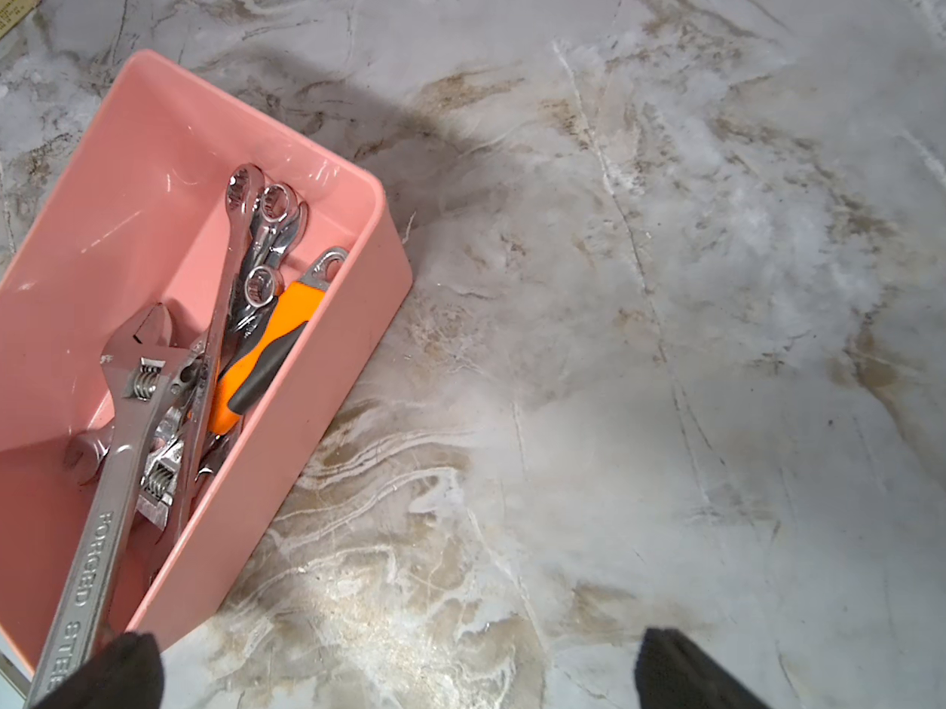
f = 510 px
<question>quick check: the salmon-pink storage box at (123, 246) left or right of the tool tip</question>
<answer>Left for the salmon-pink storage box at (123, 246).</answer>
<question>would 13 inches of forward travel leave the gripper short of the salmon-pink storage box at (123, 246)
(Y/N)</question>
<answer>N</answer>
